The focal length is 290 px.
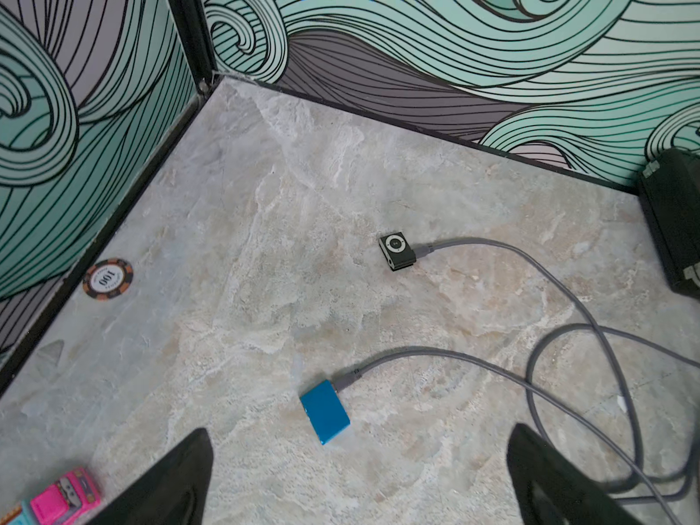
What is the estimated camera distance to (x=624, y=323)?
33.9 centimetres

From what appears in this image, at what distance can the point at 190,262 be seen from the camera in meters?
0.314

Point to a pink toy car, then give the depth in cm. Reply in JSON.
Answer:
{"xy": [66, 495], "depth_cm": 20.6}

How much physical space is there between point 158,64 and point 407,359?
0.454 m

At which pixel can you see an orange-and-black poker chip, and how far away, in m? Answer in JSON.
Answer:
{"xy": [108, 278], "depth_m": 0.297}

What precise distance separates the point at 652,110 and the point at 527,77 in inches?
7.15

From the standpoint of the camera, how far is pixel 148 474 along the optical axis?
75 millimetres

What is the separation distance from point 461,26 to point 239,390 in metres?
0.462

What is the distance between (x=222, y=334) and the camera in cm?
28.4

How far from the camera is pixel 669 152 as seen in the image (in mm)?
413

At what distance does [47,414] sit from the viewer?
24.5 centimetres

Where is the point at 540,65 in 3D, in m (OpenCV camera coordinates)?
(0.252, -0.243, 0.384)

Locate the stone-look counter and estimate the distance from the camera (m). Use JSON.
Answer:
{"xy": [264, 204], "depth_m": 0.356}

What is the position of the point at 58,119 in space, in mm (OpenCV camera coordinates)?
(-269, -124, 285)

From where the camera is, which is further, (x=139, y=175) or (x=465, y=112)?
(x=465, y=112)

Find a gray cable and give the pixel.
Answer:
[445,353]

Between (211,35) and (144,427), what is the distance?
0.474 m

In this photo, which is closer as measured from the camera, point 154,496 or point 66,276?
point 154,496

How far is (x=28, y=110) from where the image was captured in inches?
10.25

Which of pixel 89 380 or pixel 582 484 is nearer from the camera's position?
pixel 582 484

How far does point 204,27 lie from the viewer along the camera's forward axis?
42.5 centimetres
